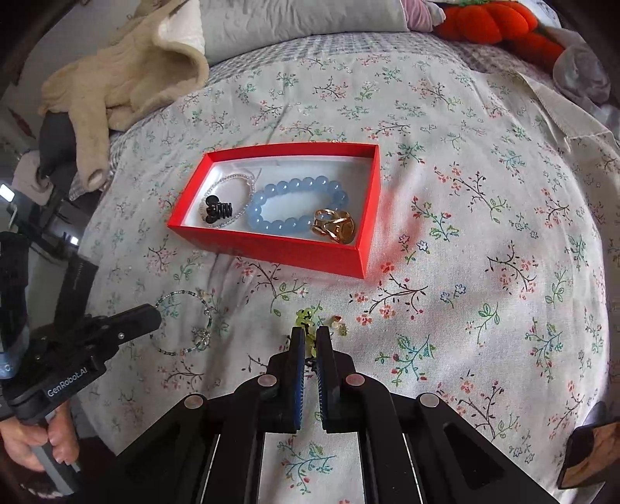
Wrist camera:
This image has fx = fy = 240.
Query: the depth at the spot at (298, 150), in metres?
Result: Approx. 0.186 metres.
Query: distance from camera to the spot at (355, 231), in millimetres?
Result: Approx. 153 millimetres.
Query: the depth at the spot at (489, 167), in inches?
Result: Approx. 7.2 inches.
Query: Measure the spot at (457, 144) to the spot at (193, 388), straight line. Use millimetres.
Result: Approx. 371 millimetres.
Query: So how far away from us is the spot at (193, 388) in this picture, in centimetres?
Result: Approx. 19.0 centimetres.
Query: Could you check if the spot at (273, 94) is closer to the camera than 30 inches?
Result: Yes.
